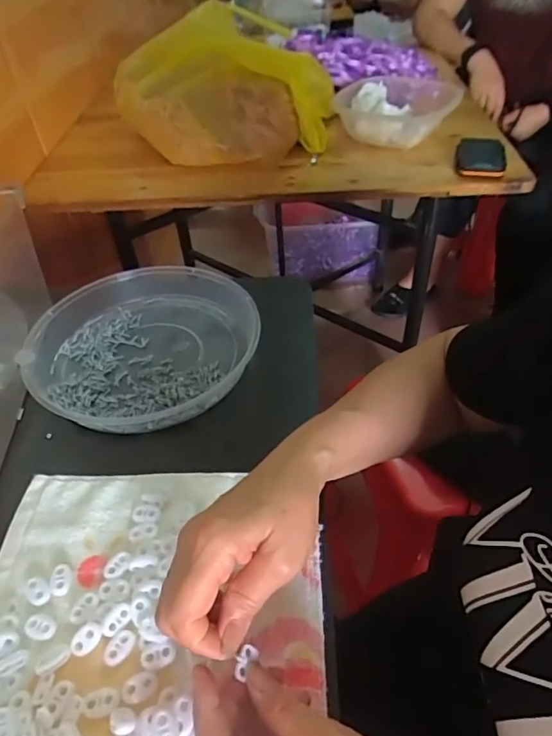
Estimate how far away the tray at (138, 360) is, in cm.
53.5
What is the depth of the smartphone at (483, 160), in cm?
87.0
